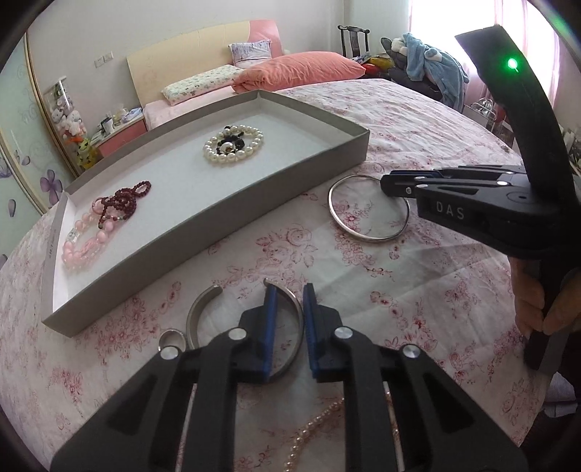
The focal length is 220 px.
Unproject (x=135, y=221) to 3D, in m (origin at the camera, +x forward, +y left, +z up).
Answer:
(0.174, 0.145, 0.014)

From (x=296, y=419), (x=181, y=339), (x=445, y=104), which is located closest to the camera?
(x=296, y=419)

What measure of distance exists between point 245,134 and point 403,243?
0.698 ft

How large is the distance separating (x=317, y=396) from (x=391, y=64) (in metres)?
2.392

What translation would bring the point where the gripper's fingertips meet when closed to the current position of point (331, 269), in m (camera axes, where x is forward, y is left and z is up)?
(0.008, -0.027, 0.014)

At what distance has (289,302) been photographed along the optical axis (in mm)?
127

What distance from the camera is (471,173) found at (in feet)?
0.386

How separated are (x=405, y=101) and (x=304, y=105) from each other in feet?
0.892

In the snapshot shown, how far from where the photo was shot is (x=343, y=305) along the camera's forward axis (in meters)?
0.124

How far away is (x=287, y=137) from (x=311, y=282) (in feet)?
0.582

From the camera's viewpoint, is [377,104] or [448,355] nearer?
[448,355]

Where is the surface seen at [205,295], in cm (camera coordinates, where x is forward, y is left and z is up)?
(12.7, 5.2, -3.6)

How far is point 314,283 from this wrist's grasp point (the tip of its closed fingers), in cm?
1.7

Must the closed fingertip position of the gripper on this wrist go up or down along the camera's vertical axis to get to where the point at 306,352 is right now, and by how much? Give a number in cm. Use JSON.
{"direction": "down", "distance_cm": 2.8}

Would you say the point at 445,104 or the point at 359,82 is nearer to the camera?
the point at 359,82

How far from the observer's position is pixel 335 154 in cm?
16.9

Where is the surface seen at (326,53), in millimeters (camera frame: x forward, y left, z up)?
(1033, -230, 1146)

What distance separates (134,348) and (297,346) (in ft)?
0.354

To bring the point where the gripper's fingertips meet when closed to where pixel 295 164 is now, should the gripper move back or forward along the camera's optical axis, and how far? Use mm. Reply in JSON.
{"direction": "forward", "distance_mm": 19}

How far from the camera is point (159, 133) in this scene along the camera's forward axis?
0.240 m

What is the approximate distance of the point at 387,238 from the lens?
0.489 ft

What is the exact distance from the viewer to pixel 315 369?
0.065m

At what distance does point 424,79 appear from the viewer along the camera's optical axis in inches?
47.95

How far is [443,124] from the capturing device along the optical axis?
28.7 cm

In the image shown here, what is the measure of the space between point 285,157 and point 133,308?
0.627 ft

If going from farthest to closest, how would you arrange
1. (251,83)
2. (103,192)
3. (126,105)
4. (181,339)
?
(126,105) > (251,83) > (103,192) > (181,339)

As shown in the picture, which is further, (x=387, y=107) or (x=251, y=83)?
(x=251, y=83)
